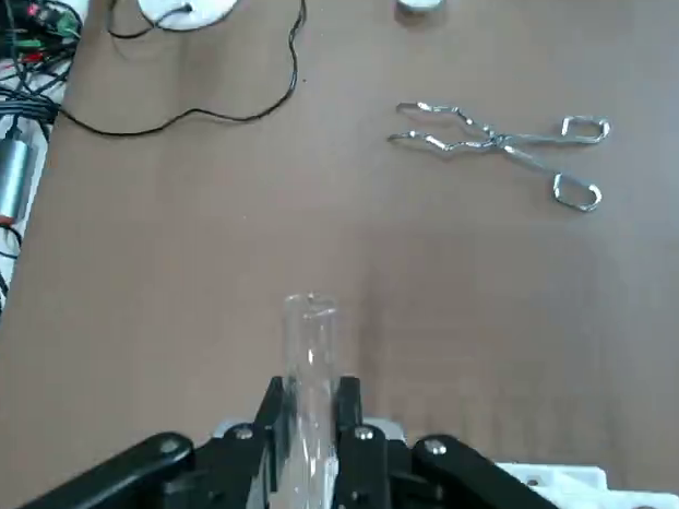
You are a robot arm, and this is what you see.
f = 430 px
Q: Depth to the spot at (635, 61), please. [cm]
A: 48.3
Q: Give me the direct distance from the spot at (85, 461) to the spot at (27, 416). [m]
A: 0.077
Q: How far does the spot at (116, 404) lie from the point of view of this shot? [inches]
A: 15.9
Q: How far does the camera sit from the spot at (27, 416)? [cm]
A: 40.5
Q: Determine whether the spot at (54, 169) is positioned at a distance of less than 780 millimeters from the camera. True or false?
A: True
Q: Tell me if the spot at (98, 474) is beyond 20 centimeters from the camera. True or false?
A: False
